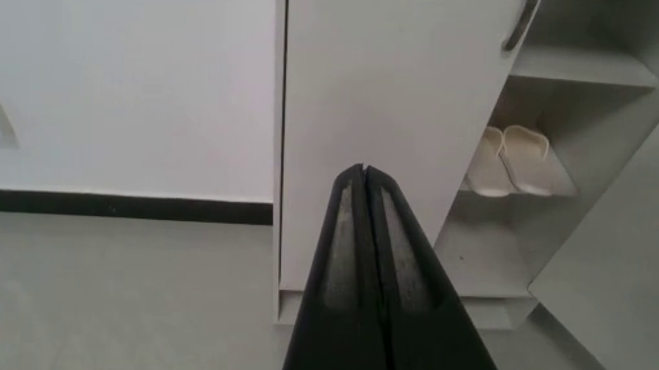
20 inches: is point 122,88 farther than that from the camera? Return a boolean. True
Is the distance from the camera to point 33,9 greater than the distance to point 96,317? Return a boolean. False
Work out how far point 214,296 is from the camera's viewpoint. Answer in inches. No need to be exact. 35 inches
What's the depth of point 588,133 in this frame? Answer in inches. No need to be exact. 27 inches
